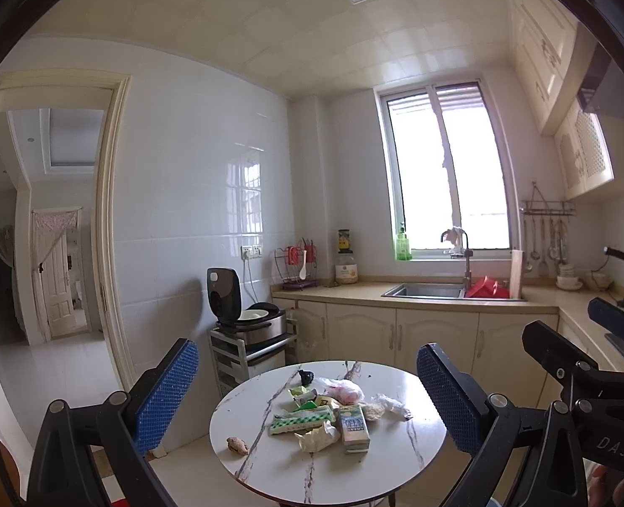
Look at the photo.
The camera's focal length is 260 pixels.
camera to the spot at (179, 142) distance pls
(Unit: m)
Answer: ~1.247 meters
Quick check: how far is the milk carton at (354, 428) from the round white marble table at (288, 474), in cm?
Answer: ~16.1 centimeters
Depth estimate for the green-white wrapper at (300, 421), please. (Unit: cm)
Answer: ~46.8 centimeters
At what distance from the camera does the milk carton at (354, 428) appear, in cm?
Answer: ~42.6 centimeters
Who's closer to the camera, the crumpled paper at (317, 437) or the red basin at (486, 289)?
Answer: The crumpled paper
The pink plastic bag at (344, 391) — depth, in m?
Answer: ~0.566 meters
